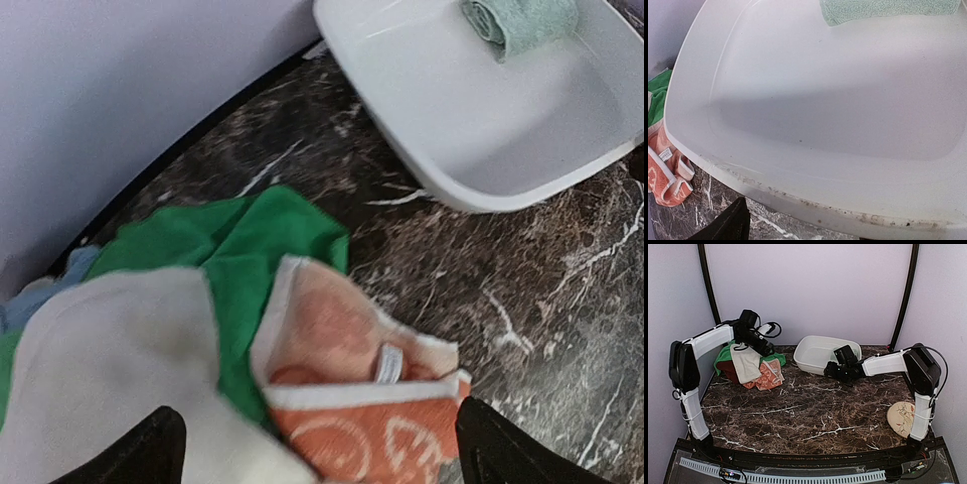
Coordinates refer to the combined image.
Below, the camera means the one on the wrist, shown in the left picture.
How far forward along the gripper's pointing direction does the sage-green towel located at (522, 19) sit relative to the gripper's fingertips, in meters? 0.296
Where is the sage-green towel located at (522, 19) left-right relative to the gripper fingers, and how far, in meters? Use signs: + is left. -0.230
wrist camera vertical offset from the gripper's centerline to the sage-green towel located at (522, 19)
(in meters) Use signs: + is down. -0.201
